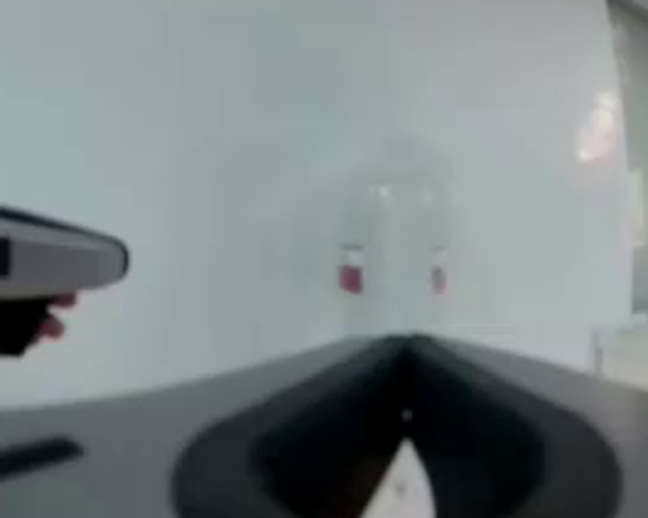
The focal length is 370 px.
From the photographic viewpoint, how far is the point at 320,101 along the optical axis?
93.2cm

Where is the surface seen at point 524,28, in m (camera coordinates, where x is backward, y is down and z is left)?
(-1.038, -0.823, -0.719)

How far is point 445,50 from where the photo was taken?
38.75 inches

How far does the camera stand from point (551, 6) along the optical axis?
1.061 m

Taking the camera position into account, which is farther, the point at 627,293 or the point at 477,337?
the point at 627,293

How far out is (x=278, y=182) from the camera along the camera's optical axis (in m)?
0.934

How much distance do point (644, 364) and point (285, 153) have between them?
136.6 centimetres

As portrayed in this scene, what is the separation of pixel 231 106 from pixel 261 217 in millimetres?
290

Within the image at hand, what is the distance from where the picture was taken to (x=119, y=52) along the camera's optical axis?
0.819 metres

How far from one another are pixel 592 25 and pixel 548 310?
1.249 metres

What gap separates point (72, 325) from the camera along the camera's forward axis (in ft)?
2.851

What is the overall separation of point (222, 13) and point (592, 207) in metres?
1.424

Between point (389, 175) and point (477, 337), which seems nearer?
point (389, 175)

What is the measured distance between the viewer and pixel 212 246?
3.020 feet

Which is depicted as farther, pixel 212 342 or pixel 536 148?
pixel 536 148

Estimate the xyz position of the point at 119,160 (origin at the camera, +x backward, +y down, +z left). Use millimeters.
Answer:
(-853, -213, 504)

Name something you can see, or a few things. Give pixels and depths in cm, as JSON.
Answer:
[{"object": "bottle", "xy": [393, 239], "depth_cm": 74.7}]

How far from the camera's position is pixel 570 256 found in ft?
3.772
